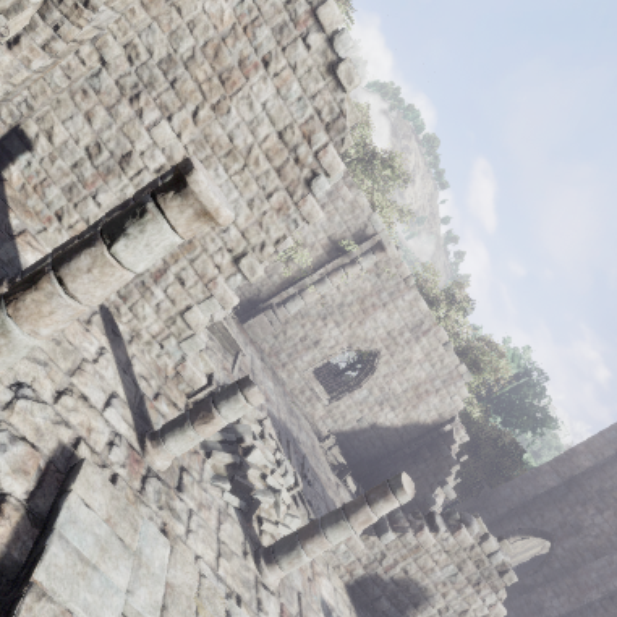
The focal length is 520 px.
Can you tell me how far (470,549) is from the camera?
1442cm

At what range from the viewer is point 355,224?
68.0 feet

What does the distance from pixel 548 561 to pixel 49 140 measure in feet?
90.2

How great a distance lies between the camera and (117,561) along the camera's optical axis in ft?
20.0

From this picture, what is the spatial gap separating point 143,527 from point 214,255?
5.53m

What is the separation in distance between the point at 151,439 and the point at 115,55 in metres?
6.76

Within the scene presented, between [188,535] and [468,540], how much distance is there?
8.74 metres

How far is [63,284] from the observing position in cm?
404

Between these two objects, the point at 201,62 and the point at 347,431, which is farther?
the point at 347,431

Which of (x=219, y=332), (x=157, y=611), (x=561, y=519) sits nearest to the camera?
(x=157, y=611)

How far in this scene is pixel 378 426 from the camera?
24.2 m

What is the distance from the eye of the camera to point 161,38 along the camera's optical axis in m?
9.17

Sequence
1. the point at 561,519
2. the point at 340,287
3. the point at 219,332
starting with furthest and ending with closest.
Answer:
the point at 561,519
the point at 340,287
the point at 219,332

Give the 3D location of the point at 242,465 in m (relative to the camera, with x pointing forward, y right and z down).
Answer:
(11.26, -1.49, 3.42)

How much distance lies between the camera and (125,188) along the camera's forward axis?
988 cm

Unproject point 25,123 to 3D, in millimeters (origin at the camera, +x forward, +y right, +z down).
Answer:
(9213, -5314, -3453)

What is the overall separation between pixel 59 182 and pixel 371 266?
13.6 m

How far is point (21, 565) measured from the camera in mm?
5200

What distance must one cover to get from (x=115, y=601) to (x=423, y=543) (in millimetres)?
10173

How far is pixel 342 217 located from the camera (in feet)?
67.5

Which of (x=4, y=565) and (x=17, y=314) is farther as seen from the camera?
(x=4, y=565)

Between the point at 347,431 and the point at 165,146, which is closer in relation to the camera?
the point at 165,146

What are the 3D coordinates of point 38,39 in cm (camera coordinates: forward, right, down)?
(756, -416, -412)
